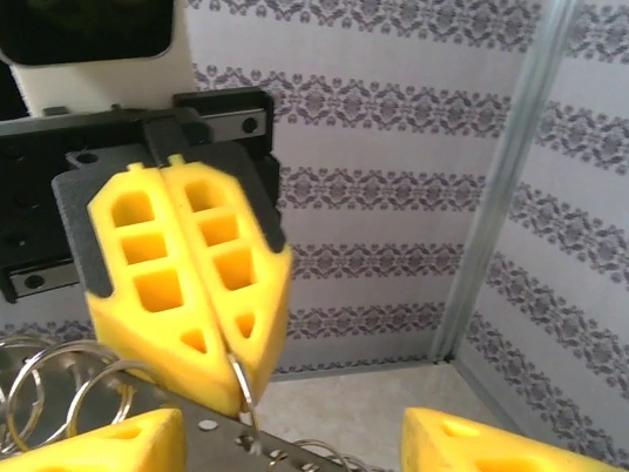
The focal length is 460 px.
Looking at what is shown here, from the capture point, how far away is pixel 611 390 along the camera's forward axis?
657 millimetres

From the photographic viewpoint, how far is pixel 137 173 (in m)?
0.118

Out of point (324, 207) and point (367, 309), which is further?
point (367, 309)

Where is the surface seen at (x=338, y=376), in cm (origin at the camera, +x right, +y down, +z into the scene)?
(4.4, 25.9, 84.5)

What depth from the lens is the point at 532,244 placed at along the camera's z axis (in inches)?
31.30

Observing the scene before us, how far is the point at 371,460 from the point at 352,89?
55.4 centimetres

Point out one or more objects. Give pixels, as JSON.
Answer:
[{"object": "keyring", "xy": [245, 383]}]

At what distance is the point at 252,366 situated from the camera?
100 millimetres

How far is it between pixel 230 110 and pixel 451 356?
3.042 ft

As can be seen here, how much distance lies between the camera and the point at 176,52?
0.143 m

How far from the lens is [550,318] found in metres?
0.756

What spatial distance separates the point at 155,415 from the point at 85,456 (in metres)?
0.016

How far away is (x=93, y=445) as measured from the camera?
0.237ft

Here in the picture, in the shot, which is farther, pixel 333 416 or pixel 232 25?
pixel 333 416

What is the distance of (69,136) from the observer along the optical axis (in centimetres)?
12.7

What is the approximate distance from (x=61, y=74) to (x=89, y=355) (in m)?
0.085

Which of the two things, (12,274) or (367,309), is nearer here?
(12,274)

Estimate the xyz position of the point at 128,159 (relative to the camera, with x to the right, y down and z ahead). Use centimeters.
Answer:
(-5.1, -2.1, 12.6)
